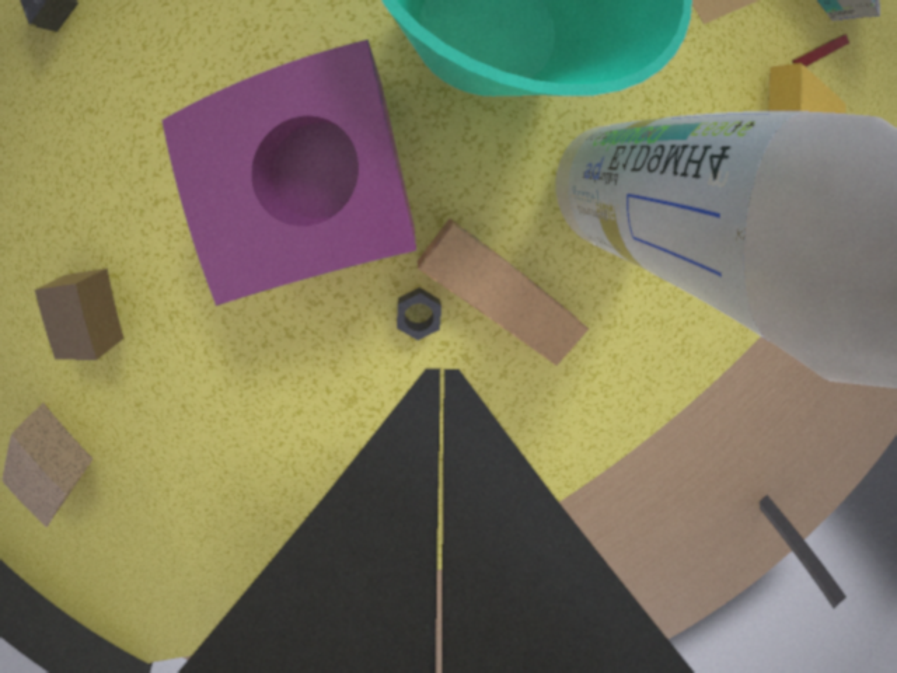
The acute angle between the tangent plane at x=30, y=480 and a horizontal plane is 0 degrees.
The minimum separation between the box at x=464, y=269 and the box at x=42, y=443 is 0.29 m.
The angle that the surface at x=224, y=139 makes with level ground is 0 degrees.
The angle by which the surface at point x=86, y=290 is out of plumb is 1 degree.
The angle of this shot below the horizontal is 65 degrees.
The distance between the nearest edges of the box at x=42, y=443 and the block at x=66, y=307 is 0.10 m.
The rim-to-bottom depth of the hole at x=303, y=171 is 0.02 m.
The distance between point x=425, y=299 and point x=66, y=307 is 0.19 m.
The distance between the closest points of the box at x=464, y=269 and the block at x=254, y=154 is 0.01 m.
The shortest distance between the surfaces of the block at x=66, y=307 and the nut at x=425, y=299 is 0.16 m.
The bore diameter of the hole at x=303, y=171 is 0.03 m.
